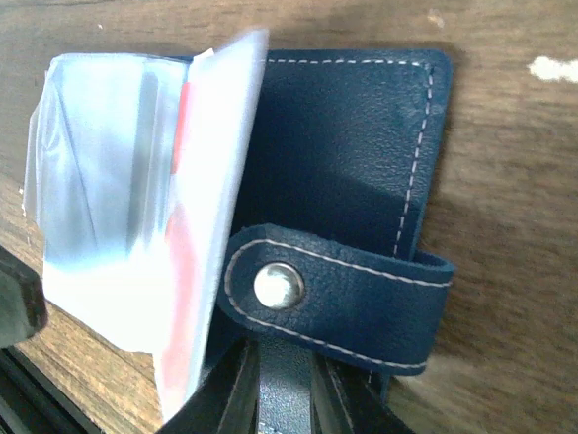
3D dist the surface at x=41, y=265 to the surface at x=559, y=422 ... 21.1 centimetres
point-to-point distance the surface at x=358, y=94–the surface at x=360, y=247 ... 3.2 centimetres
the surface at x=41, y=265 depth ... 19.0 centimetres
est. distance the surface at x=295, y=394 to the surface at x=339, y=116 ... 6.8 centimetres
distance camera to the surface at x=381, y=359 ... 7.0 centimetres
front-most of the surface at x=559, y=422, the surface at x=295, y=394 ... the surface at x=559, y=422
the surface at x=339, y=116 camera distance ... 8.4 centimetres
